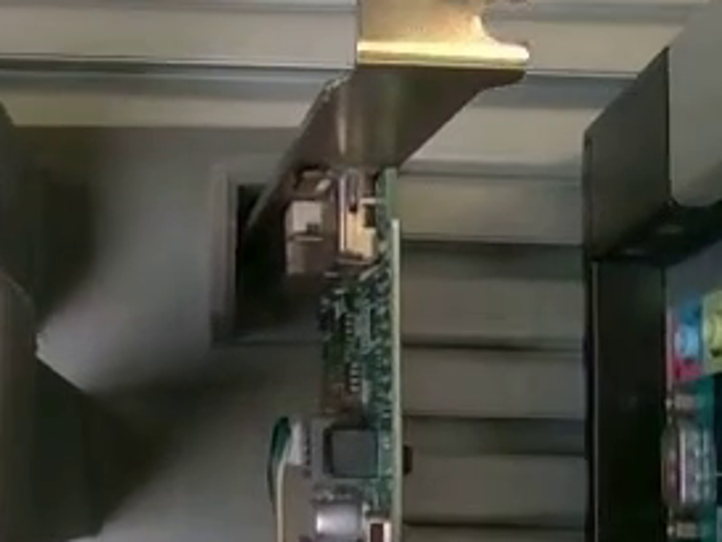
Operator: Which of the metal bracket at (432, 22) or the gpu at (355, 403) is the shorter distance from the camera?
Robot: metal bracket
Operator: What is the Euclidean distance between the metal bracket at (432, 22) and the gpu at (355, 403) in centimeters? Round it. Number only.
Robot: 7
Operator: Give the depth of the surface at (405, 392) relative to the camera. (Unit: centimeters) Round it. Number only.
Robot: 24
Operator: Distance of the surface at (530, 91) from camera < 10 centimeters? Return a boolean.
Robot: false
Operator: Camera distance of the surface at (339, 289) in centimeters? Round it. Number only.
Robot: 18
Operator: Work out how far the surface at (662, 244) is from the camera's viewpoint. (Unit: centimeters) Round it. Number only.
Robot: 21
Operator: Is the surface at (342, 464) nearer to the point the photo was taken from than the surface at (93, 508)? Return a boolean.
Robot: true
